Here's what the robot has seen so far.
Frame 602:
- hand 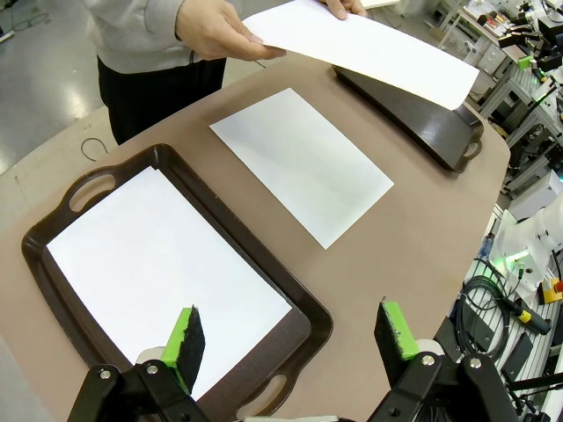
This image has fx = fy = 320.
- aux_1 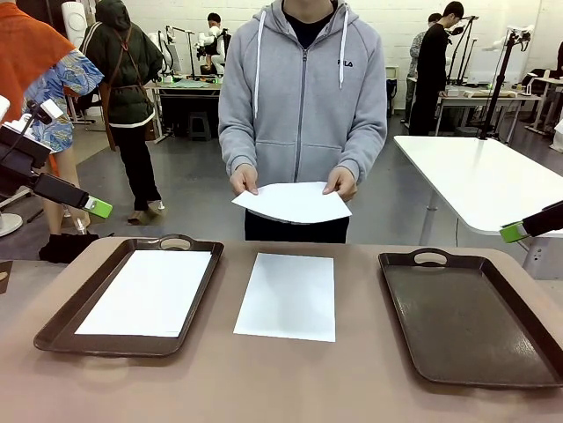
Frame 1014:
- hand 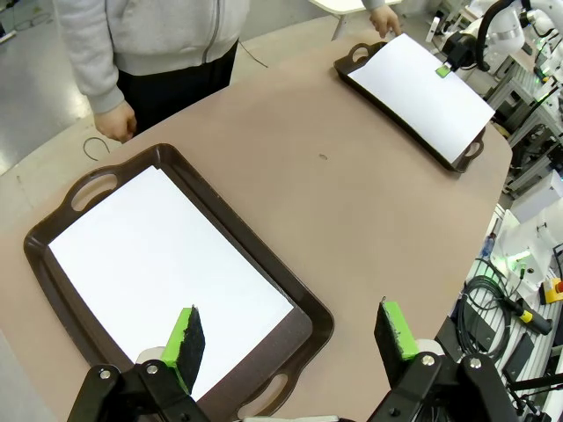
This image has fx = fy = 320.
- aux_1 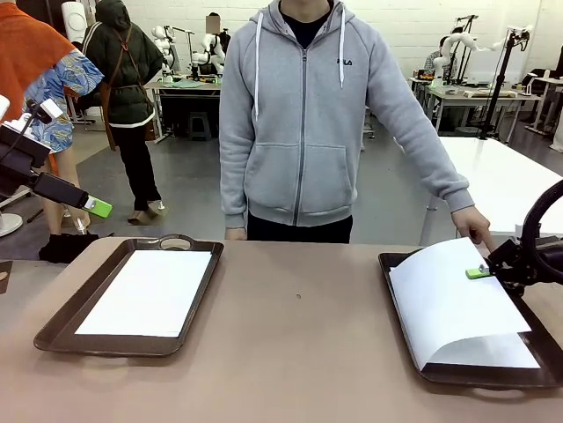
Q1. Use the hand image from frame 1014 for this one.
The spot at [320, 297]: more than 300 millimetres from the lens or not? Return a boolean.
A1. True

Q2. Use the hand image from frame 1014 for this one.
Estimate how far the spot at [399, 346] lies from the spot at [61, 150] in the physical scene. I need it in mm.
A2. Best guess: 1799 millimetres.

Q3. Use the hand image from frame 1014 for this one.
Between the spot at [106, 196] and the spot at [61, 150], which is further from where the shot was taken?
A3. The spot at [61, 150] is more distant.

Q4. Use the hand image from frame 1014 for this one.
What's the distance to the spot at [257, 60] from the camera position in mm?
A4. Somewhere near 2068 millimetres.

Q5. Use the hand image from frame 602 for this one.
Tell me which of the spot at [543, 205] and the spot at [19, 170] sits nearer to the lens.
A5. The spot at [19, 170] sits closer.

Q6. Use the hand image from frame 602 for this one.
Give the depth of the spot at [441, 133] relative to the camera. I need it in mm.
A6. The spot at [441, 133] sits about 695 millimetres away.

